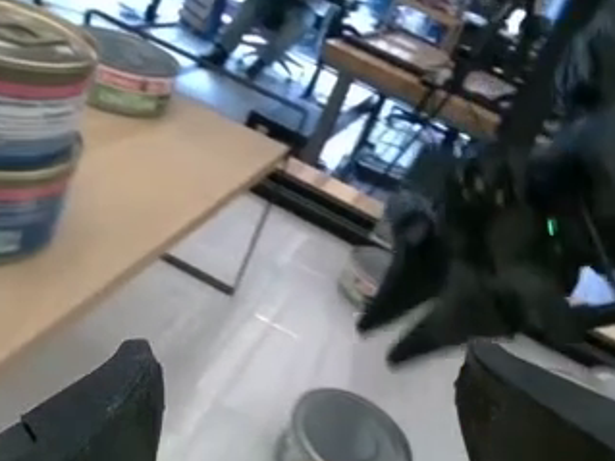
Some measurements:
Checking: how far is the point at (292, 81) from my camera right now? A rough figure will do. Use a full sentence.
The estimated depth of the point at (292, 81) from the camera is 158 inches.
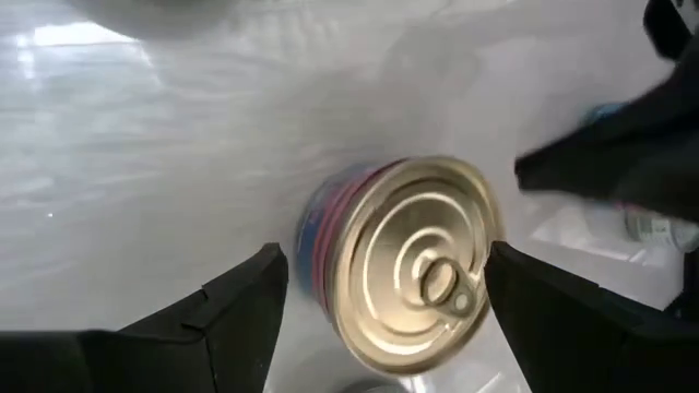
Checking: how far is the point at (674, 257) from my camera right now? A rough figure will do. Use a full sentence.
The estimated depth of the point at (674, 257) from the camera is 15 inches.
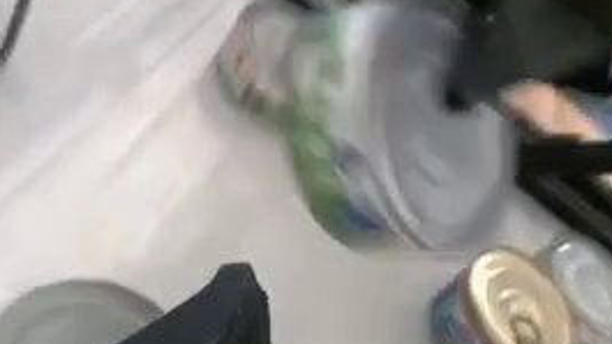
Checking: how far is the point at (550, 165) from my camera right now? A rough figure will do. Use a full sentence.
The estimated depth of the point at (550, 165) from the camera is 23 inches.
